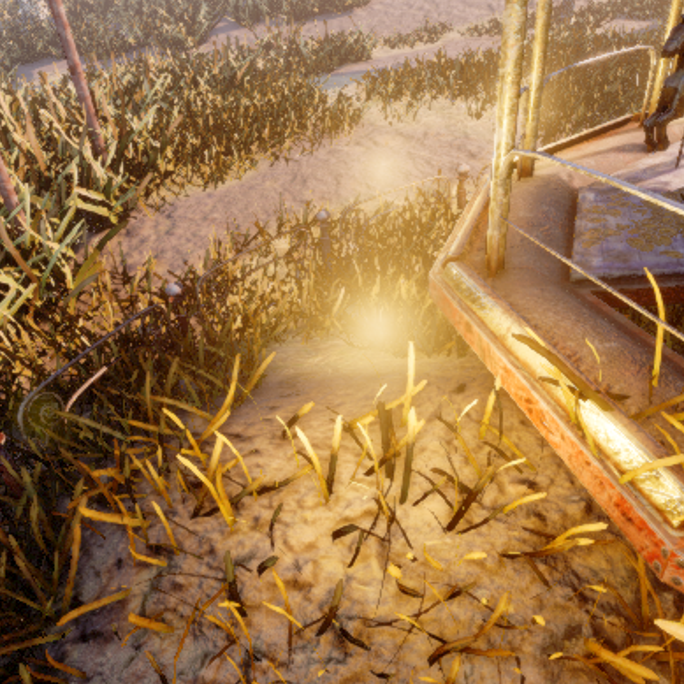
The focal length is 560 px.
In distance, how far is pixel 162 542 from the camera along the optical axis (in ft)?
7.84

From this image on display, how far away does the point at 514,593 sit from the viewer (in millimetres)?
2056

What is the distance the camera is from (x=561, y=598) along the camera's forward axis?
80.6 inches

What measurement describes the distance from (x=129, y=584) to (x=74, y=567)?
259 millimetres

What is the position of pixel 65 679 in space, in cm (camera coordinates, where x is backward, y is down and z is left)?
(-198, 134, 110)

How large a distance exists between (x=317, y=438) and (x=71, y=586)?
52.4 inches

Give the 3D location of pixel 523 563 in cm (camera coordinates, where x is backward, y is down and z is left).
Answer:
(-214, 87, -70)

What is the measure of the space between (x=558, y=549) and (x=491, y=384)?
1.33m

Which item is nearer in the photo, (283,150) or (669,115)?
(669,115)

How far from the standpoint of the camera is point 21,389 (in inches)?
180

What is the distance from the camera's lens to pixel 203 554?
7.47 feet

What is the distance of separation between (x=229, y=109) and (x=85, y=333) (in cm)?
571

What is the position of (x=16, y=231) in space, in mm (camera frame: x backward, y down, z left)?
(-6320, -1225, 3703)

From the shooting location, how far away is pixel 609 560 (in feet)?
7.11

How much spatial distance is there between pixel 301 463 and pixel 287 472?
3.3 inches

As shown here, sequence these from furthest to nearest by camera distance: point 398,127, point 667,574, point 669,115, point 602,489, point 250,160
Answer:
1. point 398,127
2. point 250,160
3. point 669,115
4. point 602,489
5. point 667,574

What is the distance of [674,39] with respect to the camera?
170 inches

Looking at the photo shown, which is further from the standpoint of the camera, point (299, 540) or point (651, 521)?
point (299, 540)

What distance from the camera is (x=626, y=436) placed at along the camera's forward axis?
1.86 m

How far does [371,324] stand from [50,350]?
3333 mm

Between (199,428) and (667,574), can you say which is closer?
(667,574)

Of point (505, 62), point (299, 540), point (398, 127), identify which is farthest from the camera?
point (398, 127)

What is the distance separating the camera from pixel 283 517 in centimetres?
237
